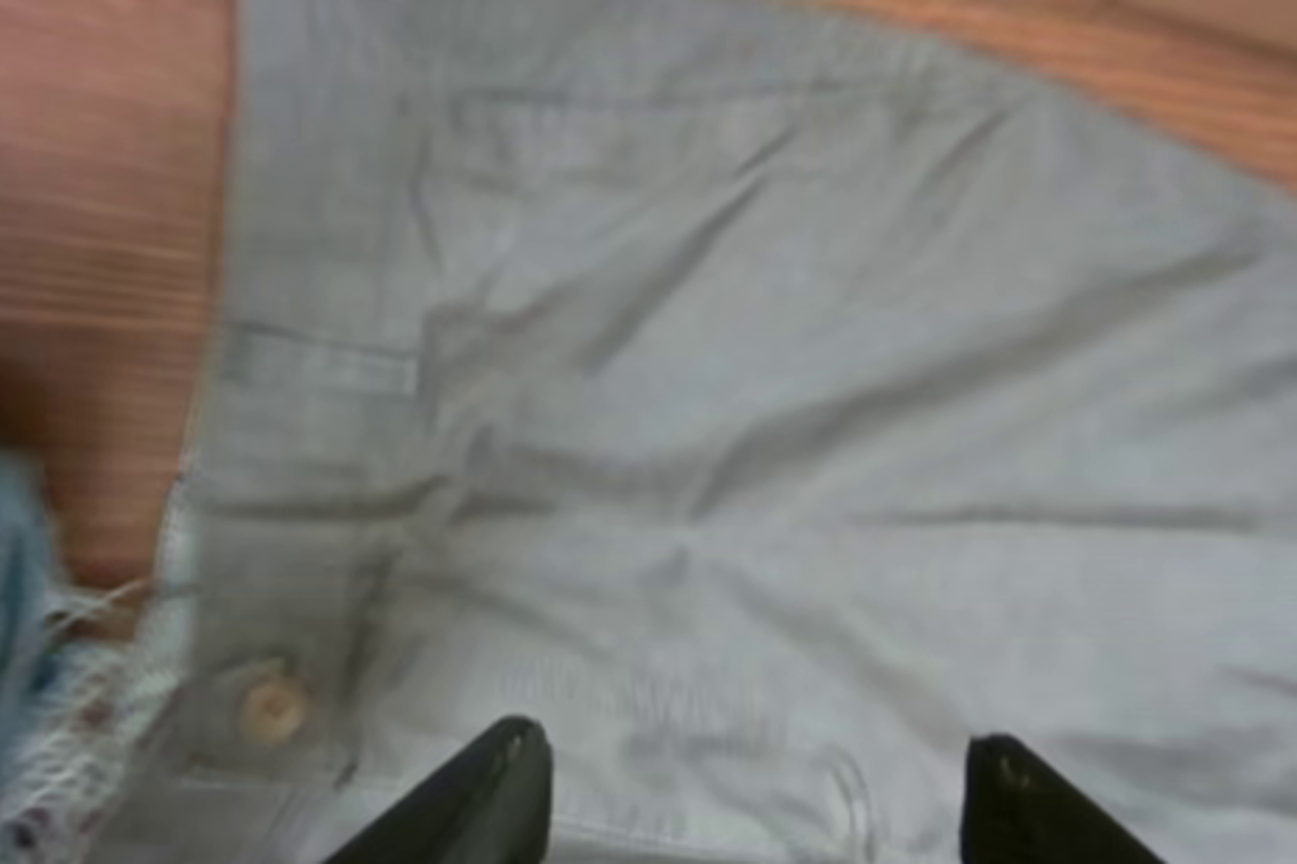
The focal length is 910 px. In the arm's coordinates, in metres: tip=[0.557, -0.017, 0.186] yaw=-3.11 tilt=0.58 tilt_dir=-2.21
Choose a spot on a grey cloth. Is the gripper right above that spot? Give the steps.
Grey cloth: at (820, 423)
Going straight down, the gripper lands at: (525, 549)
Error right in the image ≈ 0.094 m
Error up in the image ≈ 0.038 m
Image right, in the arm's axes = (cos(yaw), sin(yaw)) = (cos(-3.11), sin(-3.11)) = (-1.000, -0.032)
Image up, in the arm's axes = (-sin(yaw), cos(yaw)) = (0.032, -1.000)
Move = error right × image right + error up × image up = 0.094 × (-1.000, -0.032) + 0.038 × (0.032, -1.000) = (-0.093, -0.041) m
Target = tip + move = (0.557, -0.017) + (-0.093, -0.041) = (0.464, -0.058) m
Length of the move = √((-0.093)² + (-0.041)²) = 0.102 m
Lined up (within 0.02 m)? 0.102 ≥ 0.02, so no
